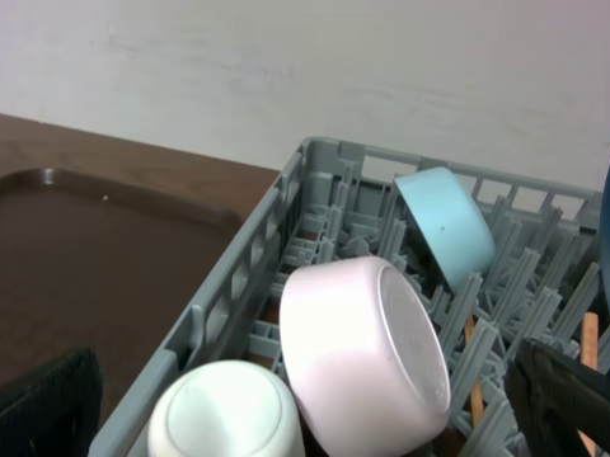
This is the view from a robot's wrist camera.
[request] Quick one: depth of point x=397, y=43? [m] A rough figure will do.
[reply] Approx. 0.52 m
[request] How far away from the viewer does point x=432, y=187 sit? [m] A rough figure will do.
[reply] Approx. 0.35 m
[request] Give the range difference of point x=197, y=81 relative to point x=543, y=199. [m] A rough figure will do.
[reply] Approx. 0.10 m
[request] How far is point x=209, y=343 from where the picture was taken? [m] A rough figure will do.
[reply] Approx. 0.24 m
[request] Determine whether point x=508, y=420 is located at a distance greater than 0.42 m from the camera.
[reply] No
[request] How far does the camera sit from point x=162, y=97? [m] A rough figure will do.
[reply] Approx. 0.61 m
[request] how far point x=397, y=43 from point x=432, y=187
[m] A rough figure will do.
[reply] Approx. 0.26 m
